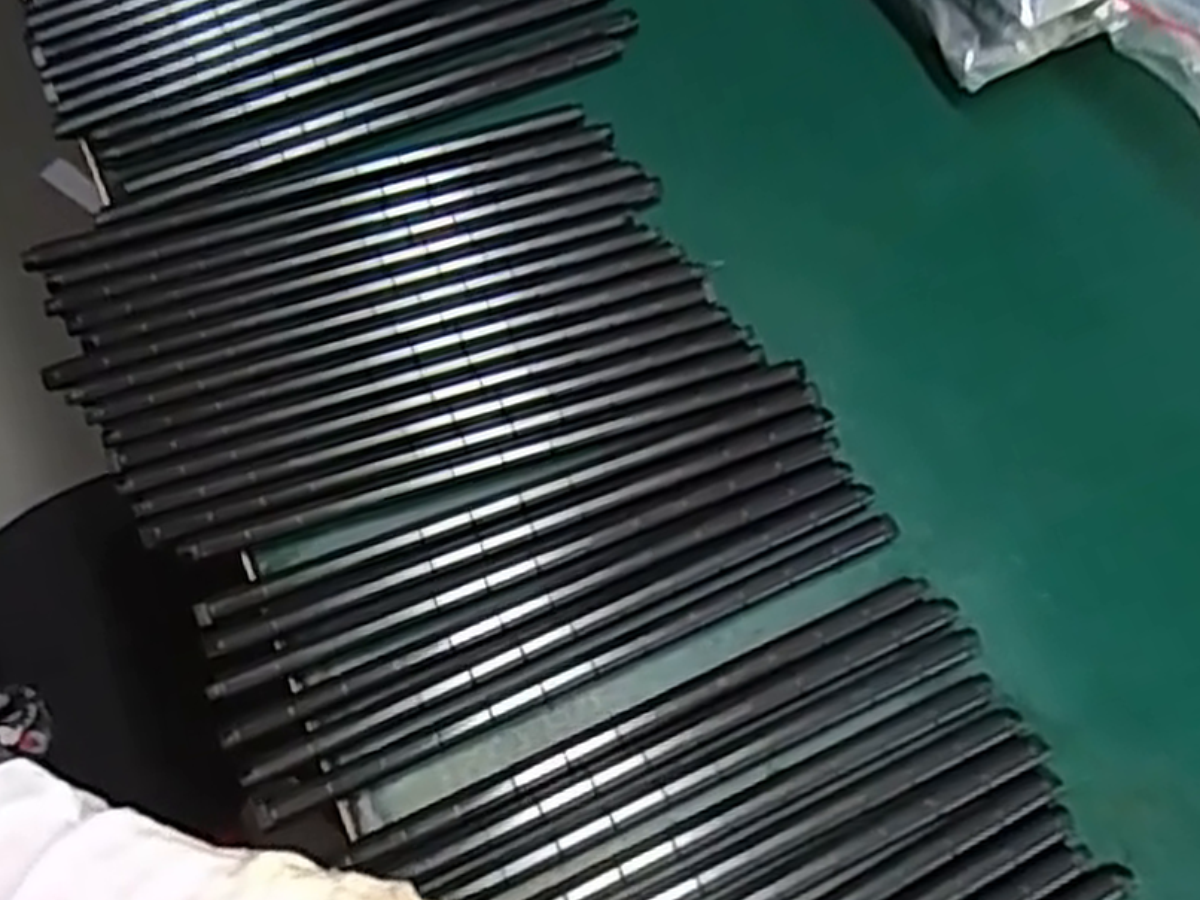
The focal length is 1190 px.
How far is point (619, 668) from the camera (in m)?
0.287
